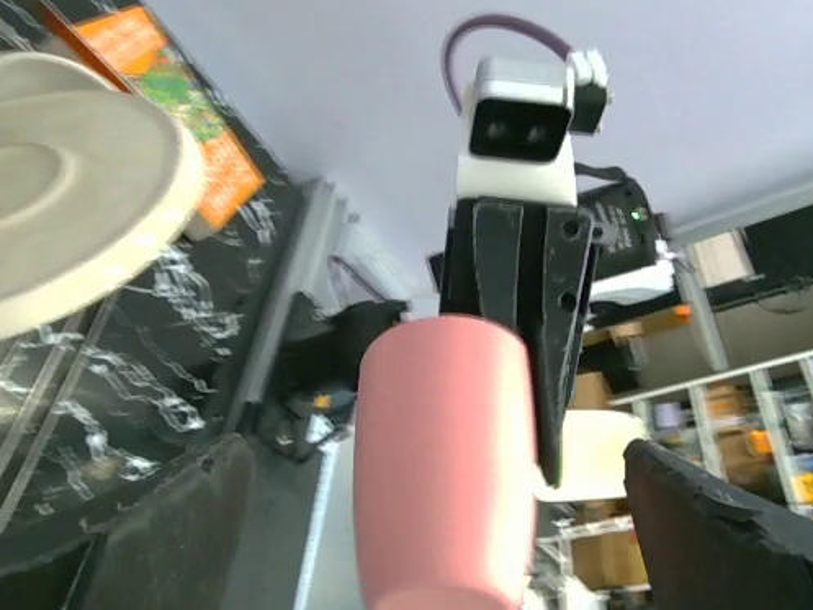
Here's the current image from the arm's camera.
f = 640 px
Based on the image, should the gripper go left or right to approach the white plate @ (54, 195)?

left

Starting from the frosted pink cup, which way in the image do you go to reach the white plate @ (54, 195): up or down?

up

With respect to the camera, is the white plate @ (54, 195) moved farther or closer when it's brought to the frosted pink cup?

closer

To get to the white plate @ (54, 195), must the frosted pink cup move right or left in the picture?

left

